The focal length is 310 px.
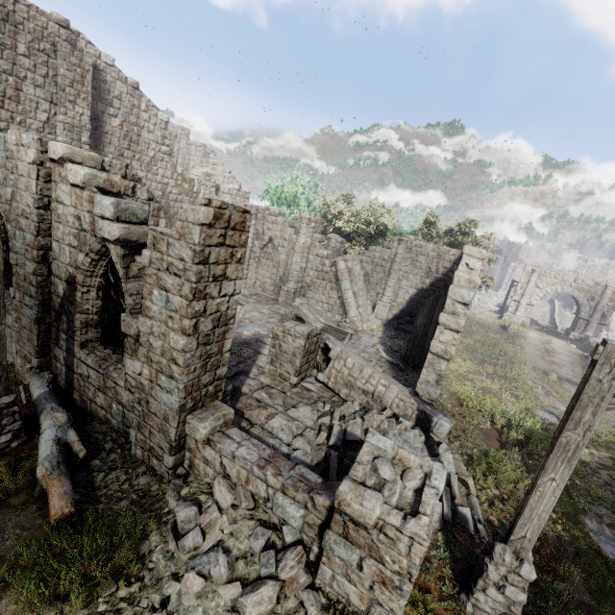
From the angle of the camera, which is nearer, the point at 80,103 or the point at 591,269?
the point at 80,103

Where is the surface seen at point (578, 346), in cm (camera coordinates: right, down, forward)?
(2286, 329, 2598)

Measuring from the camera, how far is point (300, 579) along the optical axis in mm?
4754

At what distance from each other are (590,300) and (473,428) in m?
27.8

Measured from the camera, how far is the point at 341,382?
34.6ft

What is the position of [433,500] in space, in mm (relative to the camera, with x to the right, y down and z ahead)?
(1859, 2834, 4523)

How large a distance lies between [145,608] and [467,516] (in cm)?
627

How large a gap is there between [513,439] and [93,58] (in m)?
25.1

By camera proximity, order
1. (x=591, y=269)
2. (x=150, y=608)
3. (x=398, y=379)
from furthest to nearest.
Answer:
(x=591, y=269)
(x=398, y=379)
(x=150, y=608)

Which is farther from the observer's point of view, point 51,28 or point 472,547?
point 51,28

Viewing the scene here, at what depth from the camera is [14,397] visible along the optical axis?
6.48m

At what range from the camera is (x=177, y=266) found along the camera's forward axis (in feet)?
18.0

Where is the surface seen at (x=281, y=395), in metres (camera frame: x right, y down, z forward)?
(-0.86, 2.86, 9.99)

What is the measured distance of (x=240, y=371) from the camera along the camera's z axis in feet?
35.9

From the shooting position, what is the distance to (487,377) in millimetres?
15430

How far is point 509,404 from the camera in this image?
12672 mm

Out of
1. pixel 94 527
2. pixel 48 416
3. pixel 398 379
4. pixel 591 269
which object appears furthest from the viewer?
pixel 591 269

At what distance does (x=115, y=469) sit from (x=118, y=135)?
1872cm

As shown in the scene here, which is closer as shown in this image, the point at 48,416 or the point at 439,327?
the point at 48,416

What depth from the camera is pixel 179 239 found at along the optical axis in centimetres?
539

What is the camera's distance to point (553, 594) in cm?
556

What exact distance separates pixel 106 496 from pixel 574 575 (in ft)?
29.8

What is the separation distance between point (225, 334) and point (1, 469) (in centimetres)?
488
